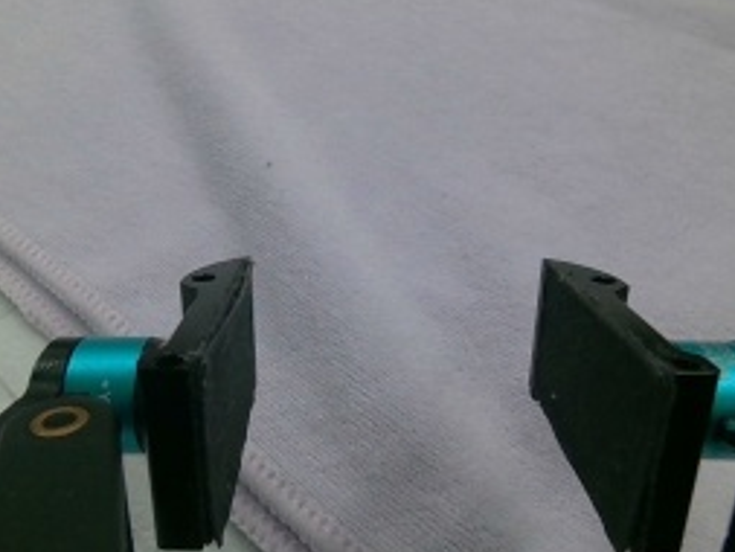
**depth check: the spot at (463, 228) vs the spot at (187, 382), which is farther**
spot at (463, 228)

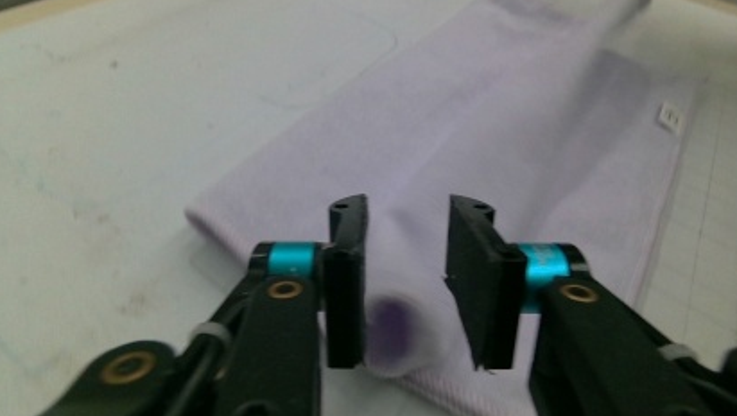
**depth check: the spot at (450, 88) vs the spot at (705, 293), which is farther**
spot at (450, 88)

